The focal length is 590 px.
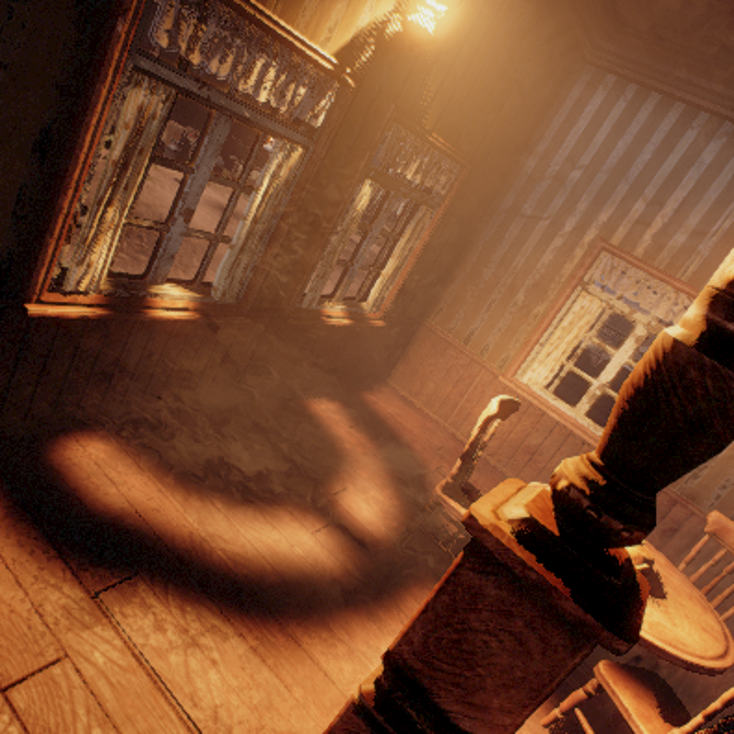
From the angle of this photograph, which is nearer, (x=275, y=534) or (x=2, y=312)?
(x=2, y=312)

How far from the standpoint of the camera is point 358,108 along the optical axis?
3764 mm

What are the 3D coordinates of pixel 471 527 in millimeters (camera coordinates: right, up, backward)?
(210, -330, -1234)

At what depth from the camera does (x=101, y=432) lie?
3.47 m

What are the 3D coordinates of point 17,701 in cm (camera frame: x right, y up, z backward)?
(-123, -118, -198)

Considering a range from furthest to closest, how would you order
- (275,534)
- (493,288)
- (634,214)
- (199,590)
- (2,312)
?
(493,288)
(634,214)
(275,534)
(199,590)
(2,312)

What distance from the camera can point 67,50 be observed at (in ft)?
7.27

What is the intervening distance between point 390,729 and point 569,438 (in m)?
5.05

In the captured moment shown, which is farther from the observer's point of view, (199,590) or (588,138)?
(588,138)

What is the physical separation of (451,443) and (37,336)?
4.42 meters

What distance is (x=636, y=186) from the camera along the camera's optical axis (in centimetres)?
571

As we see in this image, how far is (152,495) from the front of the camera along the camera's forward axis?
10.6ft

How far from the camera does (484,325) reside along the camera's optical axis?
6.44m

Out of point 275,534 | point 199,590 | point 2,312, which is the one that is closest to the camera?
point 2,312

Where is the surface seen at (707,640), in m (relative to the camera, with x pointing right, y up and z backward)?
(1.84, -1.49, -3.38)

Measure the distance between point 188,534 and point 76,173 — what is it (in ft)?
6.18

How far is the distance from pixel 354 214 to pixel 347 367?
1914mm

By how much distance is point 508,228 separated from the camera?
6277 millimetres

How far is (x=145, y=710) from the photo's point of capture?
7.23ft

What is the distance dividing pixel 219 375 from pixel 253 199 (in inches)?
54.2

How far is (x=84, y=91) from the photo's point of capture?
7.69 ft

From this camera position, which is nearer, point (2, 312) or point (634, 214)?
point (2, 312)

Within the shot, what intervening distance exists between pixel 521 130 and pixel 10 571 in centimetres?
552
